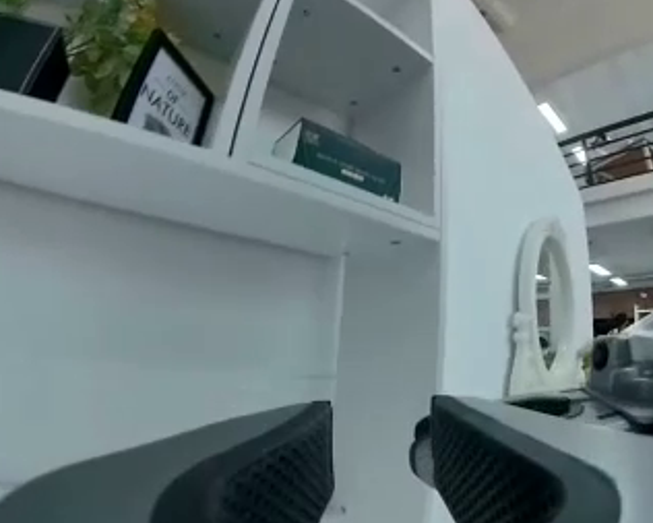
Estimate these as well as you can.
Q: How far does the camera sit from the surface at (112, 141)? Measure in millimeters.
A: 229 mm
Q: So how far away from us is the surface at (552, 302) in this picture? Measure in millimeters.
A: 1259 mm
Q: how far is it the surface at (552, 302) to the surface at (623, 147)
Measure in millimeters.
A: 3586 mm
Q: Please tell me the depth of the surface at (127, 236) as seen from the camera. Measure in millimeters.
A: 430 mm
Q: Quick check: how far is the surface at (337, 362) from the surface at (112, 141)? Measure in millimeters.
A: 489 mm
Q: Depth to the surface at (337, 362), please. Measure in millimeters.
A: 572 mm
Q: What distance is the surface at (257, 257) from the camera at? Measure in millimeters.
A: 531 mm
